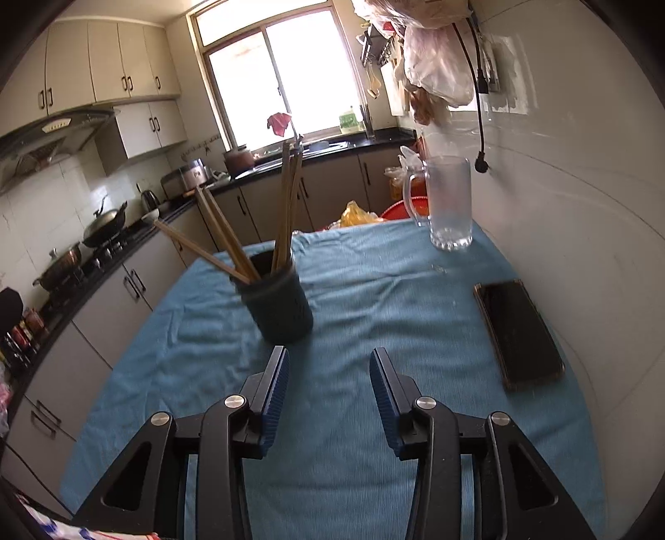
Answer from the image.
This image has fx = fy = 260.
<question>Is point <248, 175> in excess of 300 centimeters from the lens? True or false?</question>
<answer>false</answer>
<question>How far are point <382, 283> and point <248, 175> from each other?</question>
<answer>140.3 centimeters</answer>
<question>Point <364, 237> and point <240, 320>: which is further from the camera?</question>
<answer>point <364, 237></answer>
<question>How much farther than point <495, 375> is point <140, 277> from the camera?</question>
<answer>81.7 centimeters</answer>
